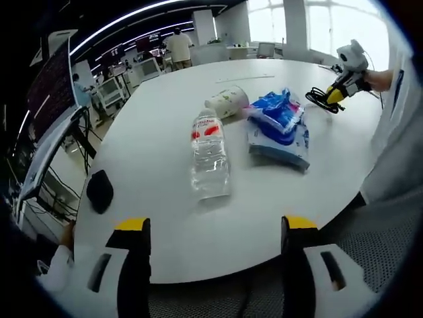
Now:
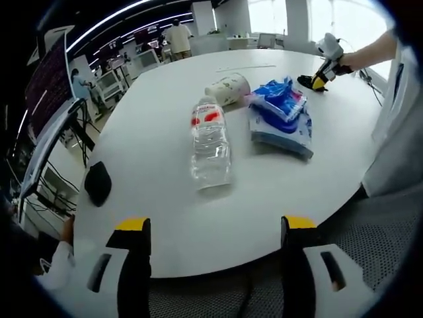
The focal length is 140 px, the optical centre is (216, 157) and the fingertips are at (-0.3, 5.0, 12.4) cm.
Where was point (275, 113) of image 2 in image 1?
[272, 125]
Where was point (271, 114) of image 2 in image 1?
[269, 126]
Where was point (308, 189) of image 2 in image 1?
[304, 199]
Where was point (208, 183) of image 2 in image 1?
[207, 194]
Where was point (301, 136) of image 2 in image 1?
[297, 148]
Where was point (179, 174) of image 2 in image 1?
[179, 185]
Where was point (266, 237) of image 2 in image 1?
[265, 244]
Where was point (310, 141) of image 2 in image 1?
[306, 152]
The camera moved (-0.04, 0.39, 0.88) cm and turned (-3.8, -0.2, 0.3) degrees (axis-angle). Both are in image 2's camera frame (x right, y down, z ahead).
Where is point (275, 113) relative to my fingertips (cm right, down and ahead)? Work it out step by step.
Match in image 1: (272, 125)
Lens distortion: small
With the camera's turn undone = (272, 125) rotated by (3.8, 0.2, -0.3) degrees = (273, 115)
Shift in x = 273 - 275 = -2 px, too small to triangulate
Depth by eye ~ 22.3 cm
Right of the camera ~ 10.4 cm
Down from the camera ~ -7.8 cm
From the fingertips = (right, down, depth) - fingertips = (10.4, -7.8, 22.3) - (-0.3, 5.0, 12.4) = (10.7, -12.8, 9.9) cm
Between the fingers? no
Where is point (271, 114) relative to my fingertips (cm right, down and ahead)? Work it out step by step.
Match in image 1: (269, 126)
Lens distortion: small
With the camera's turn undone = (269, 126) rotated by (3.8, 0.2, -0.3) degrees = (270, 116)
Shift in y = 116 - 114 = 2 px, too small to triangulate
Depth by eye ~ 23.0 cm
Right of the camera ~ 10.0 cm
Down from the camera ~ -7.8 cm
From the fingertips = (right, down, depth) - fingertips = (10.0, -7.8, 23.0) - (-0.3, 5.0, 12.4) = (10.3, -12.8, 10.6) cm
Between the fingers? no
